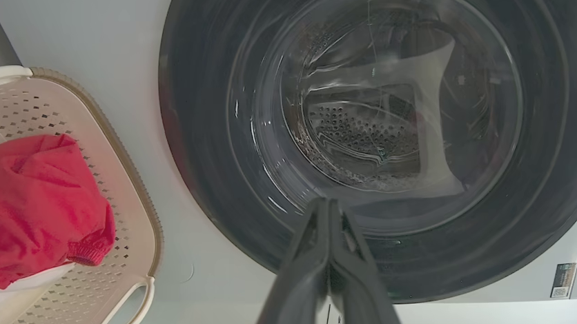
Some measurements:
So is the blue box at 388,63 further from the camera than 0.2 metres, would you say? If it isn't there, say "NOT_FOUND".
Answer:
NOT_FOUND
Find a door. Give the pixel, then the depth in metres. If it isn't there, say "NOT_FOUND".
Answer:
395,103, 0.38 metres
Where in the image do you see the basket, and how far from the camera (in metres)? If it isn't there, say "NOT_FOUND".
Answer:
120,159, 0.43 metres
